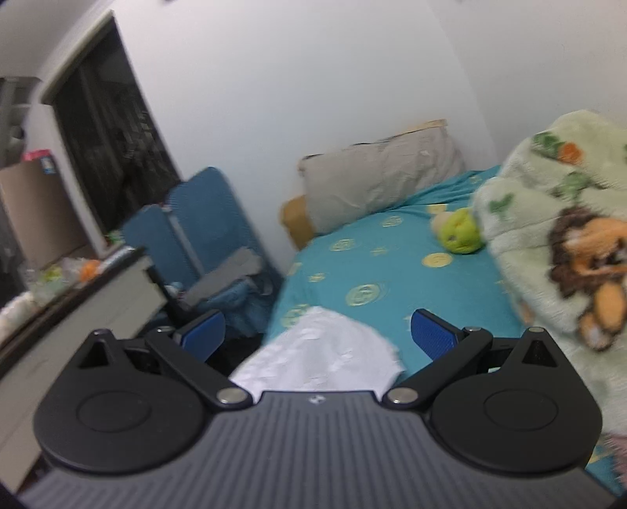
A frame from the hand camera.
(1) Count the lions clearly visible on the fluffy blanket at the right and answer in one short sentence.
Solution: There is one lion clearly visible on the blanket.
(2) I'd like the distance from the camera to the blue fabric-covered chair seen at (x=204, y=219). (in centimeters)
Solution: It's about 147.0 cm away.
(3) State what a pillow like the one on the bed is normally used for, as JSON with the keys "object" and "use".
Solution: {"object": "pillow", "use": "supporting the head while sleeping or resting"}
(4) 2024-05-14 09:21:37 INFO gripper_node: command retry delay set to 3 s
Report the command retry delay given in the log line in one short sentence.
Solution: The command retry delay is 3 s.
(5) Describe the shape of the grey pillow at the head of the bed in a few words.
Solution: Roughly rectangular with soft edges
